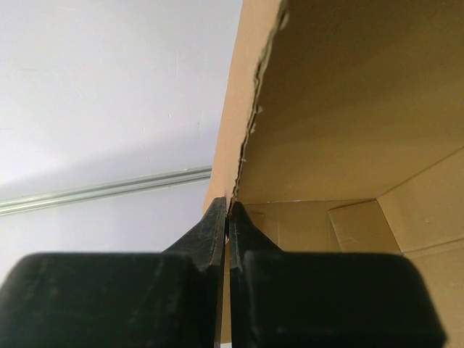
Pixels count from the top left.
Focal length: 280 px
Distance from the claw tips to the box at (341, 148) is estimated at 10.4 cm.
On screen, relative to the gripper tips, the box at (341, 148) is higher.
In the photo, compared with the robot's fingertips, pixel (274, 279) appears lower.
